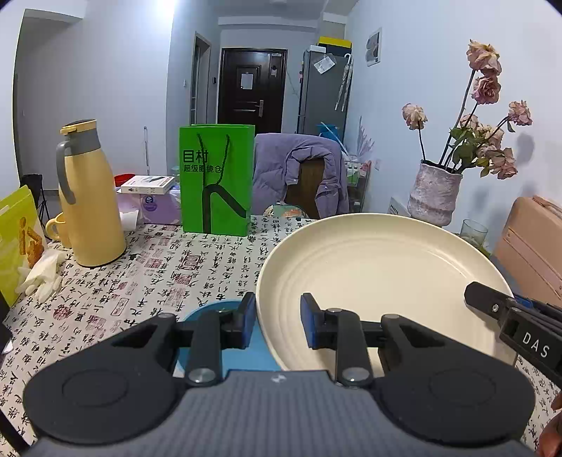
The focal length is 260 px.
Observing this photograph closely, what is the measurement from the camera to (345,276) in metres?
0.202

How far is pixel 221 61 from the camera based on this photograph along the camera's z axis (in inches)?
157.76

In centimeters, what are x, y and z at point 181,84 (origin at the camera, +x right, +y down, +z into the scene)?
(-119.4, -182.3, 266.9)

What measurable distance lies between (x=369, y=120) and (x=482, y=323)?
234.6cm

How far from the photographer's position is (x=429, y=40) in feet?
3.311

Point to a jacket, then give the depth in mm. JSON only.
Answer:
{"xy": [270, 161], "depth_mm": 1269}

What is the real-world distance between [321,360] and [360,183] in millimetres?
2165

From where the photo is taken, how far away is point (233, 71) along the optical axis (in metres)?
4.116

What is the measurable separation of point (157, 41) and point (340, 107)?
7.392 feet

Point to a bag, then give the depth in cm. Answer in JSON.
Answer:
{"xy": [216, 179], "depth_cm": 61.4}

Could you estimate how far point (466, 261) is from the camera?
189 mm

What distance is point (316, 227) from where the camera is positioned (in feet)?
0.728

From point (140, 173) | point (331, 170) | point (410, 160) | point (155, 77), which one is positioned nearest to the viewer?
point (331, 170)

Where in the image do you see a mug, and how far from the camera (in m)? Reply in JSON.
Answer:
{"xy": [58, 228], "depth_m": 0.514}

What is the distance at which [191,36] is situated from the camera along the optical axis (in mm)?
2551

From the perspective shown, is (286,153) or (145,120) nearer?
(286,153)

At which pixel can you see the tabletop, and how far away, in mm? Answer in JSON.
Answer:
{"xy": [197, 267], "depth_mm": 544}

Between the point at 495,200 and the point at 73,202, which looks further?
the point at 495,200

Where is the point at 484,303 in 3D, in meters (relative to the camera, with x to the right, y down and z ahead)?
(0.149, 0.050, 0.142)

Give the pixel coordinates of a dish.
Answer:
[250, 354]

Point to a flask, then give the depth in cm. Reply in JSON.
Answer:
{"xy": [90, 196], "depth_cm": 43.3}

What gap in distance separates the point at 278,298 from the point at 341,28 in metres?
4.057

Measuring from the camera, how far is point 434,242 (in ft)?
0.705
